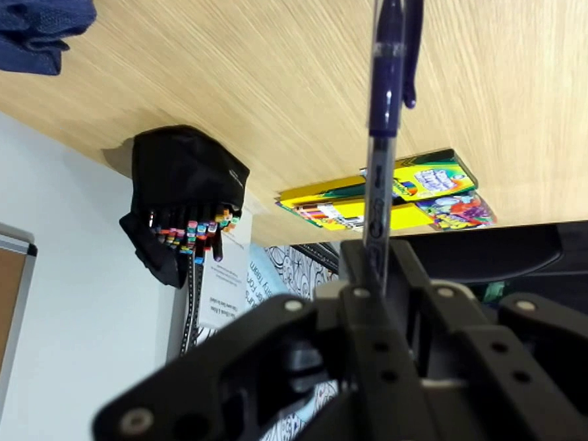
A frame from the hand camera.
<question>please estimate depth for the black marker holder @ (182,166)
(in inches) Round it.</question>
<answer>29</answer>
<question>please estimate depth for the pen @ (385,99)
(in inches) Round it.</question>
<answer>6</answer>
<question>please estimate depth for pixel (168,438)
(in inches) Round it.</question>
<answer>3</answer>
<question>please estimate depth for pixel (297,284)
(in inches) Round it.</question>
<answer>69</answer>
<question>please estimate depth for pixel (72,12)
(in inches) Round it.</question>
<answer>19</answer>
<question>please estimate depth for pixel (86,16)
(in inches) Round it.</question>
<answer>19</answer>
